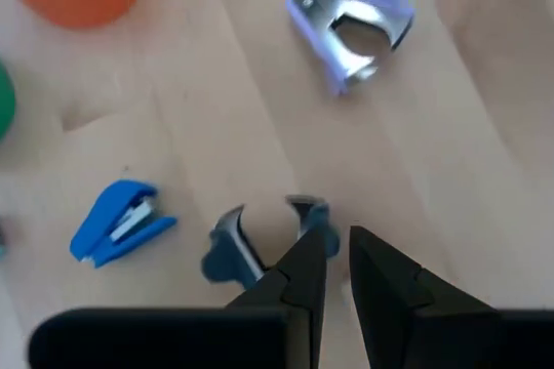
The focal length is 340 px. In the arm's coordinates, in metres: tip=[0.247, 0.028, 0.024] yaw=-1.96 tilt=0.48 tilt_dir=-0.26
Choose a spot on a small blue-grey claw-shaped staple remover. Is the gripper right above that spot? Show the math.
Small blue-grey claw-shaped staple remover: pixel (250, 246)
Going straight down, the gripper lands at: (337, 235)
Offset right in the image ≈ -0.038 m
Offset up in the image ≈ -0.005 m
Image right, in the arm's axes = (cos(yaw), sin(yaw)) = (cos(-1.96), sin(-1.96)) = (-0.379, -0.925)
Image up, in the arm's axes = (-sin(yaw), cos(yaw)) = (0.925, -0.379)
Move = offset right × image right + offset up × image up = -0.038 × (-0.379, -0.925) + (-0.005) × (0.925, -0.379) = (0.010, 0.037) m
New position = tip + move = (0.247, 0.028) + (0.010, 0.037) = (0.257, 0.065) m
Length of the move = √(0.010² + 0.037²) = 0.038 m
Lined up (within 0.02 m)? 0.038 ≥ 0.02, so no
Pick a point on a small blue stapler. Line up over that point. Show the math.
Small blue stapler: pixel (120, 221)
Going straight down, the gripper lands at: (337, 235)
Offset right in the image ≈ -0.091 m
Offset up in the image ≈ 0.005 m
Image right, in the arm's axes = (cos(yaw), sin(yaw)) = (cos(-1.96), sin(-1.96)) = (-0.379, -0.925)
Image up, in the arm's axes = (-sin(yaw), cos(yaw)) = (0.925, -0.379)
Move = offset right × image right + offset up × image up = -0.091 × (-0.379, -0.925) + 0.005 × (0.925, -0.379) = (0.039, 0.082) m
New position = tip + move = (0.247, 0.028) + (0.039, 0.082) = (0.286, 0.110) m
Length of the move = √(0.039² + 0.082²) = 0.091 m
Lined up before moving (within 0.02 m)? 0.091 ≥ 0.02, so no
